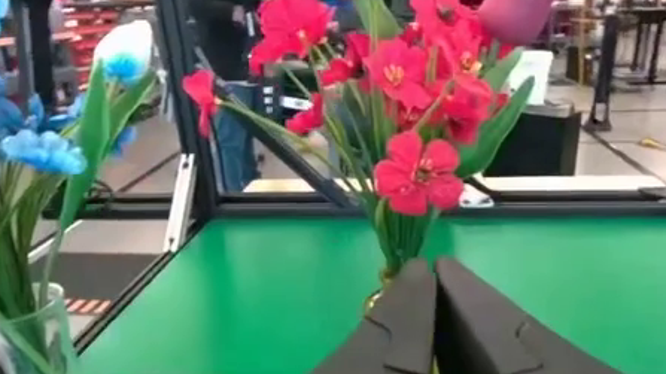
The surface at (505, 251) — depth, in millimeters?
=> Roughly 614 millimeters.
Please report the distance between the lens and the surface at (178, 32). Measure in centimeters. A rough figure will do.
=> Roughly 69 centimeters.
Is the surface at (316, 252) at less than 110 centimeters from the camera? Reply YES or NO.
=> YES.
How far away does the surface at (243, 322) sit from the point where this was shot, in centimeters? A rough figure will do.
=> Roughly 52 centimeters.
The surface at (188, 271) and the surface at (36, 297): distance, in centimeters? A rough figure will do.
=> Roughly 31 centimeters.
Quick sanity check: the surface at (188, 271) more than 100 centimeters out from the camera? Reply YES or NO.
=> NO.
